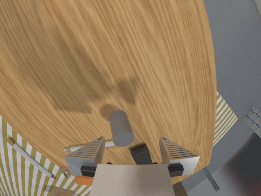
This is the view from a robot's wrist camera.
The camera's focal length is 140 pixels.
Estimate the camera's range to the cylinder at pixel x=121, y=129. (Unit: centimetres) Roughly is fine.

About 15 cm from the camera.

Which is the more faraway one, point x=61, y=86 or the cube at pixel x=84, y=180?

The cube at pixel x=84, y=180, by depth.

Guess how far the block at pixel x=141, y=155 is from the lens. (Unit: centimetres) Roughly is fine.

22 cm, roughly.

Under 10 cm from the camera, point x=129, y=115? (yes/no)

No.

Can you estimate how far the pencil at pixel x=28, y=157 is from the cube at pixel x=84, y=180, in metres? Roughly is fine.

Looks like 0.11 m.

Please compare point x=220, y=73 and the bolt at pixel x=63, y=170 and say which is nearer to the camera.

Closer: the bolt at pixel x=63, y=170

